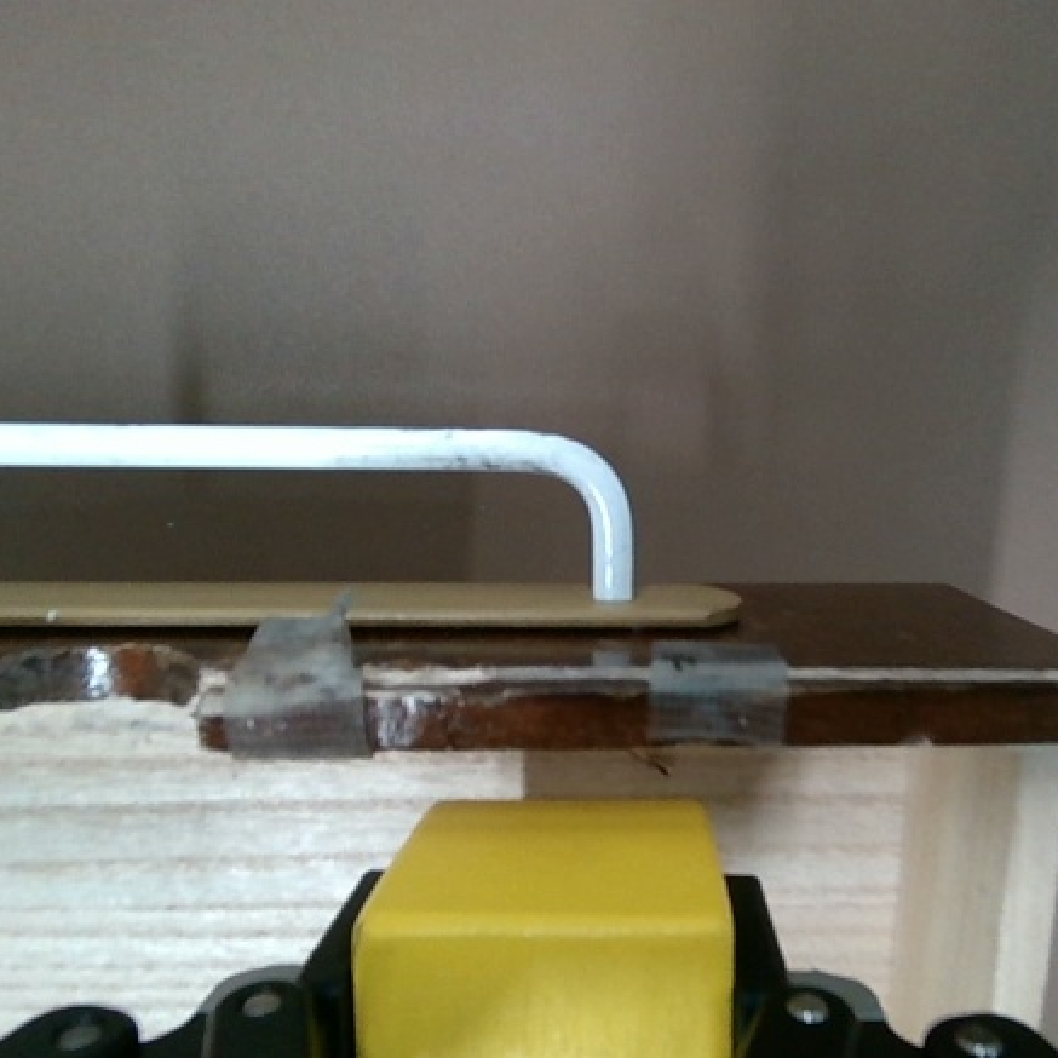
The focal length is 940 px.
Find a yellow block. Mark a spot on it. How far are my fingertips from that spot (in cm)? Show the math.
Where the fingertips would meet: at (566, 926), depth ≈ 16.4 cm
Yellow block: at (543, 945), depth ≈ 11.9 cm
Forward = object depth - fingertip depth = 11.9 - 16.4 = -4.5 cm
Right of the fingertips ≈ 0.0 cm
Down from the fingertips ≈ -1.4 cm
Distance = sqrt(forward^2 + right^2 + down^2) = sqrt((-4.5)^2 + 0.0^2 + (-1.4)^2) = 4.7 cm
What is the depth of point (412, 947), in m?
0.119
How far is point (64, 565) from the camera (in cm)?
30.5
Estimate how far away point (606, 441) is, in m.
0.304
